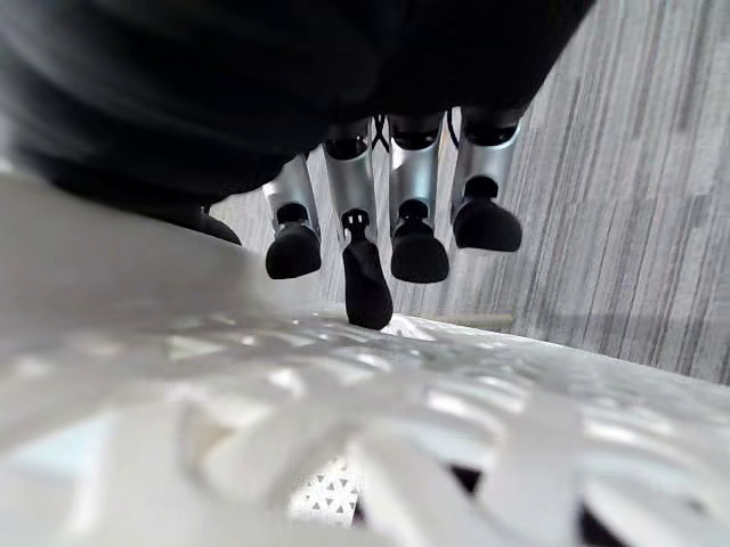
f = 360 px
Q1. Give an estimate of the distance between the surface at (646, 117) and the surface at (376, 309).
A1. 61.4 cm

Q2. Which one's nearer, the surface at (49, 286) or the surface at (545, 214)?
A2. the surface at (49, 286)

Q3. What's the distance from my viewpoint to the surface at (649, 299)?
A3. 49.6 cm

Q4. Which is closer to where the photo was taken from, the surface at (606, 452) or the surface at (376, 309)?
A4. the surface at (606, 452)

Q5. Which sits closer to the camera, the surface at (574, 439) or the surface at (646, 117), in this frame?
A5. the surface at (574, 439)

